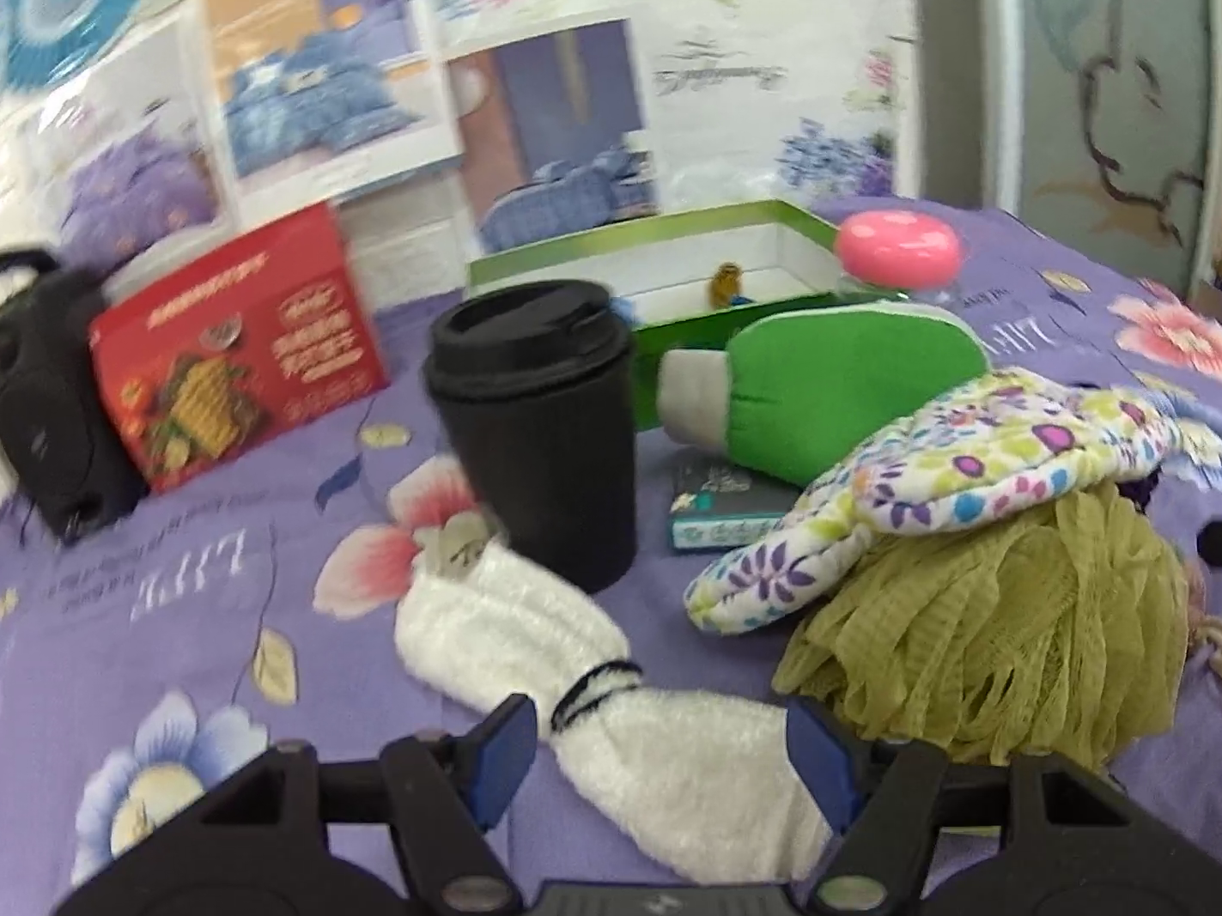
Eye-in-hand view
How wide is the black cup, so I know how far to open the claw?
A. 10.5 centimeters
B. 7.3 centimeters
B. 7.3 centimeters
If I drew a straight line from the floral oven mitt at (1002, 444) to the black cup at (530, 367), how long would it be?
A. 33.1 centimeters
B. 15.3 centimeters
B. 15.3 centimeters
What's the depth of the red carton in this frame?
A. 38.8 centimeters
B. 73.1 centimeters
A. 38.8 centimeters
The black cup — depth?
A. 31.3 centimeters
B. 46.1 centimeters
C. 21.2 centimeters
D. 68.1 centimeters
C. 21.2 centimeters
